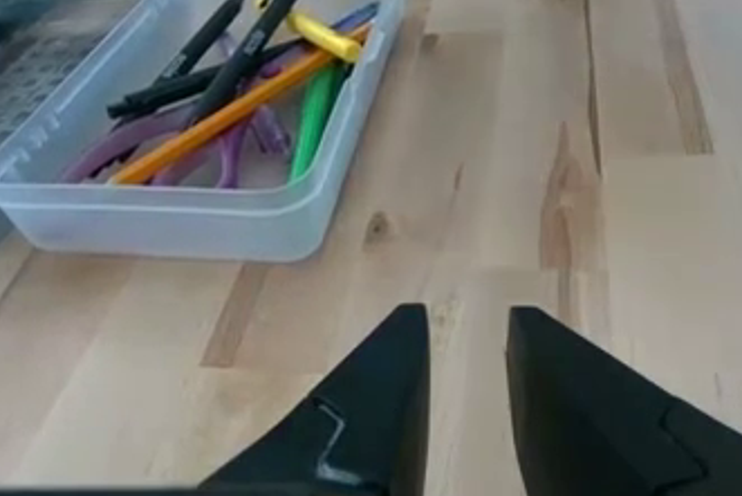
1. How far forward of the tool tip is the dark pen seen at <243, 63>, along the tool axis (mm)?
233 millimeters
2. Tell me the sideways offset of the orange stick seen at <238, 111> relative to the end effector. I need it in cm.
left 7.9 centimeters
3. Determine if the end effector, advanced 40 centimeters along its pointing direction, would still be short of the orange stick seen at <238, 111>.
no
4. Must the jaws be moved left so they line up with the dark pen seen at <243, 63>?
yes
